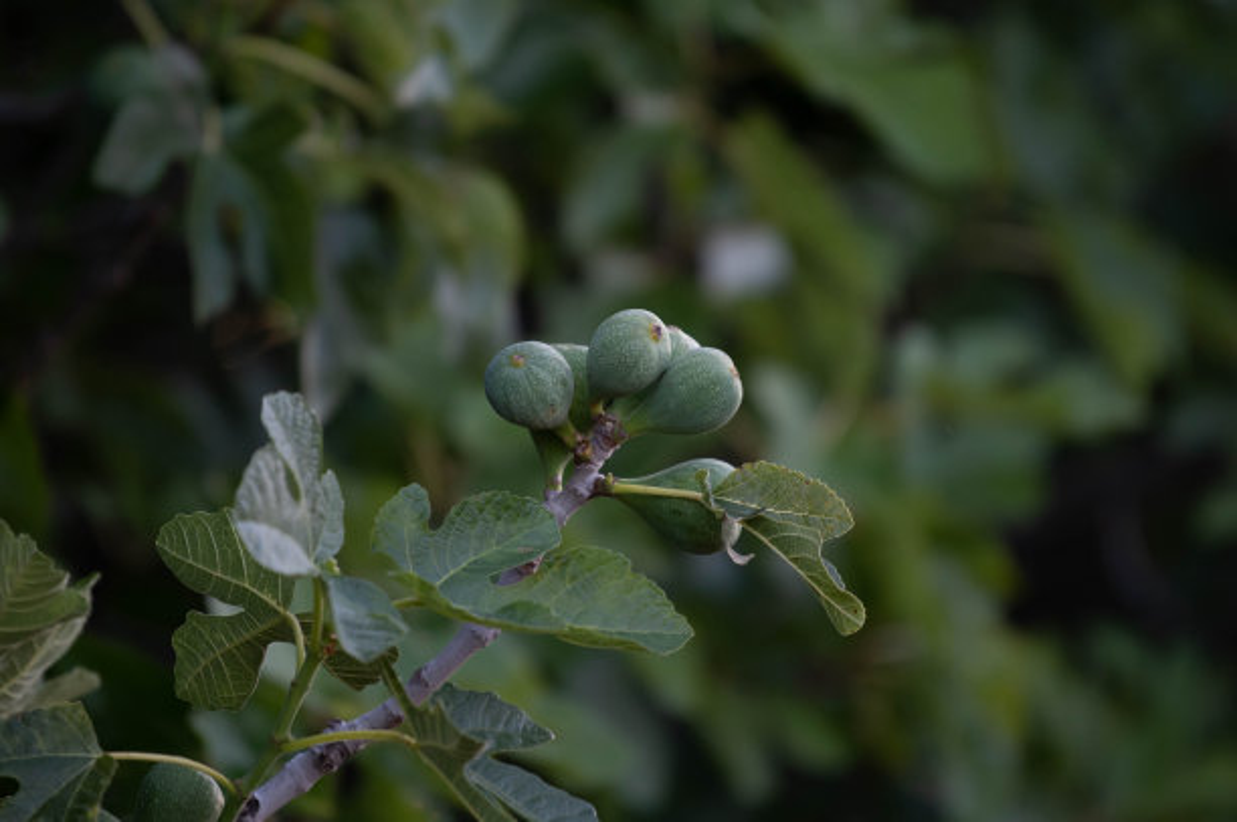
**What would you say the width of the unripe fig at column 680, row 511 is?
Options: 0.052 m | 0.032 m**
0.032 m

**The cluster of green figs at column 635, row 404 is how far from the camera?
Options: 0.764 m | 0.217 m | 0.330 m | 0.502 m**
0.764 m

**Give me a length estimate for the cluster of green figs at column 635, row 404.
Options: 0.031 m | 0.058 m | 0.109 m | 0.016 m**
0.109 m

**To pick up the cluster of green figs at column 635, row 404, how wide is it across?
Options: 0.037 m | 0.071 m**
0.071 m

